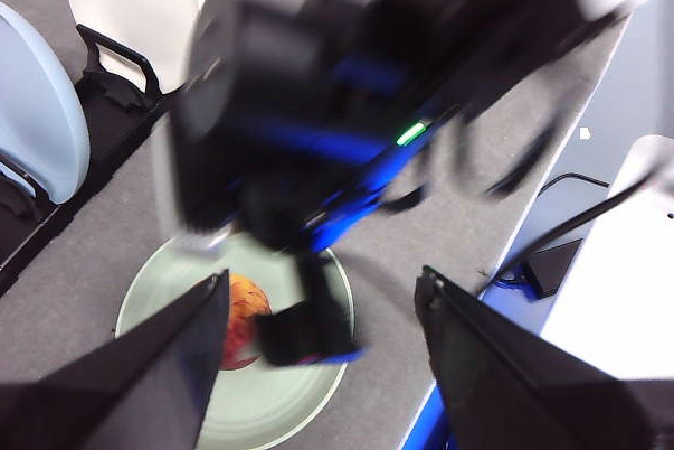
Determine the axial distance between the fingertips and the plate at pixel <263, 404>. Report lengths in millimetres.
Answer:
204
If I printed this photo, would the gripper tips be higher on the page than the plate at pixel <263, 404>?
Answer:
yes
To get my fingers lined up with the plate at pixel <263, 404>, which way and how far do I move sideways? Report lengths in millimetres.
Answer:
49 left
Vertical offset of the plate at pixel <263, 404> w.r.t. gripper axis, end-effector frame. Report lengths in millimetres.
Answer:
237 down
